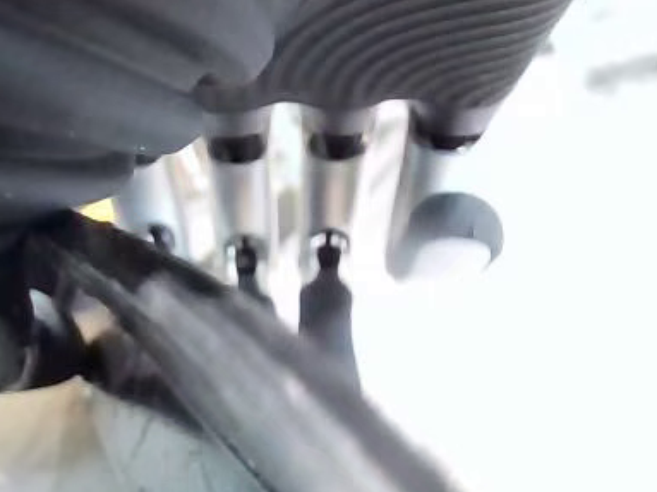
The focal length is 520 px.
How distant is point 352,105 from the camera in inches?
3.42

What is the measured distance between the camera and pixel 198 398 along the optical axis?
0.188 feet

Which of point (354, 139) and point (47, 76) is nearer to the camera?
point (47, 76)

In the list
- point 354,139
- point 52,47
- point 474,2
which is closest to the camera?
point 52,47

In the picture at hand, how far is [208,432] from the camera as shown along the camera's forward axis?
2.53 inches

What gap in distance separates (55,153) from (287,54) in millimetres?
36

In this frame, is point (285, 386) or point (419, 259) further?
point (419, 259)

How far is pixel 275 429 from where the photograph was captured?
0.176ft

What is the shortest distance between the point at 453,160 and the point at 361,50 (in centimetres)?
3.6

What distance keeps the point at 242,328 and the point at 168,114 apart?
25mm

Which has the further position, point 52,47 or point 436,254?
point 436,254

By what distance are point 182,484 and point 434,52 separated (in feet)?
0.23

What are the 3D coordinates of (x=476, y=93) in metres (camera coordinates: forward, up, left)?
(0.085, 0.023, -0.022)

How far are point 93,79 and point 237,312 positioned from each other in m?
0.03

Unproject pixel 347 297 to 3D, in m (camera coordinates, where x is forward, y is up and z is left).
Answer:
(0.117, -0.012, -0.004)

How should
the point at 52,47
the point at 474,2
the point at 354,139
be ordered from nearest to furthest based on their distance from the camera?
the point at 52,47 → the point at 474,2 → the point at 354,139

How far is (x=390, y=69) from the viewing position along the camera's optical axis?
0.265 feet

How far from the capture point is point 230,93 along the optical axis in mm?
83

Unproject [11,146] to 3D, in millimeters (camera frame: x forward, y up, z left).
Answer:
(48, 10, 31)

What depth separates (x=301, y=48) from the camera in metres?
0.07

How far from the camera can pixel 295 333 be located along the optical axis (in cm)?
6.2

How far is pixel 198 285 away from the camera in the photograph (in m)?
0.06
